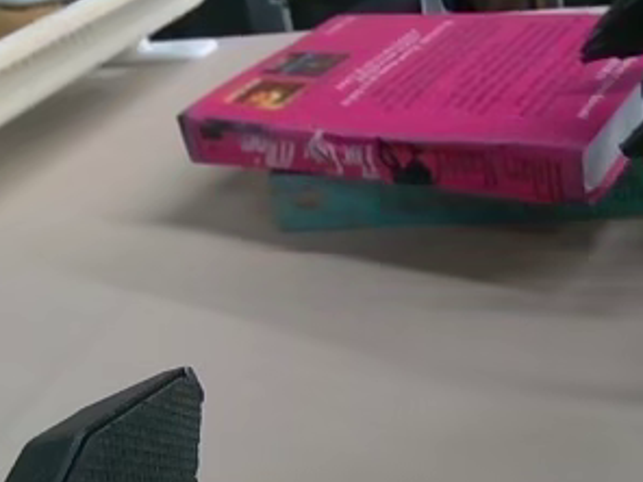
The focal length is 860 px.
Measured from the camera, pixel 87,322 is 411 millimeters away.
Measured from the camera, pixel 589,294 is 339 millimeters away.
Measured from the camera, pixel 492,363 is 309 millimeters away.
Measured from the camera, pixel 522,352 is 312 millimeters away.
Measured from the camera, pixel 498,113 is 383 millimeters away.
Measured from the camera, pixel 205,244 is 421 millimeters away.
